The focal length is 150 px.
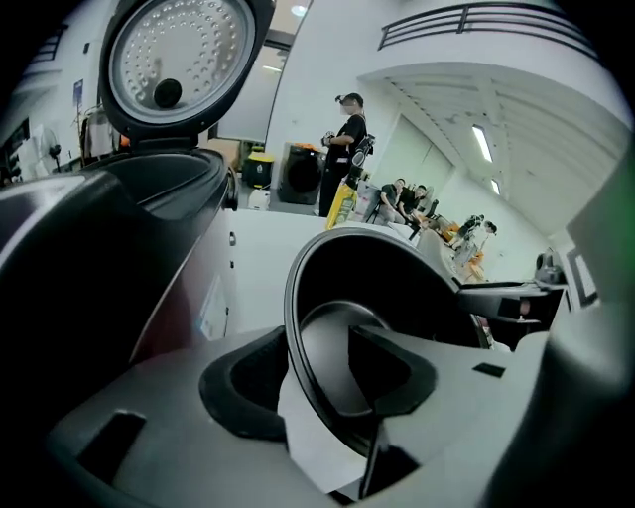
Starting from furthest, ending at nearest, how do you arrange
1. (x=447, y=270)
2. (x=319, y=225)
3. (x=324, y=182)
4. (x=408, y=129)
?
(x=408, y=129)
(x=324, y=182)
(x=447, y=270)
(x=319, y=225)

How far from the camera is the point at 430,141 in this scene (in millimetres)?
2878

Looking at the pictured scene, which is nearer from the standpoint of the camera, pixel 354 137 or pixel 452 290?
pixel 452 290

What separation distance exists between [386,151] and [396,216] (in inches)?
63.19

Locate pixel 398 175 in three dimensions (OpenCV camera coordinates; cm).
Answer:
(207.2, -205.1, 337.2)

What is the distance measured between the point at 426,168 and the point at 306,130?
361.5 centimetres

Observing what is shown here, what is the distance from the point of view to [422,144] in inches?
114.43

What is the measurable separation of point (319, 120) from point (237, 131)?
1.449m

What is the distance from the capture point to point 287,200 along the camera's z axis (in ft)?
7.334

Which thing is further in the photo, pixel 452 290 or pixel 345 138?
pixel 345 138

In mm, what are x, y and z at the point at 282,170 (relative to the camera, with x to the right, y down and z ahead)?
(-605, -1394, 2269)

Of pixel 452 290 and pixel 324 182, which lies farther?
pixel 324 182

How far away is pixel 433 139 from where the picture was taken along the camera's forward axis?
9.215ft

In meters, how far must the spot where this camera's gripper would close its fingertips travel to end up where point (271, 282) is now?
0.185

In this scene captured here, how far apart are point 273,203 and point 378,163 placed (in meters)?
2.529

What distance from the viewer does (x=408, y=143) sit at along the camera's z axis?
280.5 cm

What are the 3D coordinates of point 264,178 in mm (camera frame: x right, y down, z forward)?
(-887, -1241, 2222)

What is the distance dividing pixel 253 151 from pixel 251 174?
2.160 feet

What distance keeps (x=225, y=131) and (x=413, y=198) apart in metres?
4.024

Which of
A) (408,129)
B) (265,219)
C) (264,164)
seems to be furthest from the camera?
(408,129)

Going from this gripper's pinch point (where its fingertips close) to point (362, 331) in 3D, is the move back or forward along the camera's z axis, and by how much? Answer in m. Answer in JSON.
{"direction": "back", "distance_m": 0.028}

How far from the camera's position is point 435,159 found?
3317 mm

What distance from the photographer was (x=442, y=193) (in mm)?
4432

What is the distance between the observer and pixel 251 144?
224.4cm

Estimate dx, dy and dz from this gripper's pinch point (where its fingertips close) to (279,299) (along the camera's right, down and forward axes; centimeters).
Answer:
(-7.6, 2.5, 13.8)

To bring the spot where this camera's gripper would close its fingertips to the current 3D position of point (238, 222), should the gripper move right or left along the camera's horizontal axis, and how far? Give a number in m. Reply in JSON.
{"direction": "left", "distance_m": 0.215}

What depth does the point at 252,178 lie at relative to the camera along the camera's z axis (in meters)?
2.194
